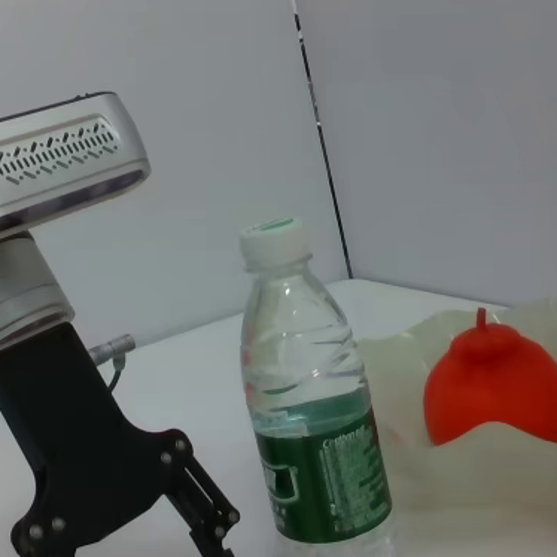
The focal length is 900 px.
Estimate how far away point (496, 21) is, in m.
0.731
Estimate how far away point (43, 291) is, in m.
0.397
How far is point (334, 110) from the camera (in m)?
0.980
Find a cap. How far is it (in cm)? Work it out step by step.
Location: (277, 242)
Edge pixels: (241, 251), (305, 236)
Size in the image = √((305 - 241)² + (251 - 236)²) = 66 px
True size ≈ 3.1 cm
Distance = focal length · true size / size in the image = 900 · 3.1 / 66 = 42.3 cm
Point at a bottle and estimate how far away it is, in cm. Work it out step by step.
Location: (304, 376)
Edge pixels: (251, 415), (368, 392)
Size in the image = √((368 - 251)² + (415 - 392)²) = 119 px
True size ≈ 5.6 cm
Distance = focal length · true size / size in the image = 900 · 5.6 / 119 = 42.4 cm
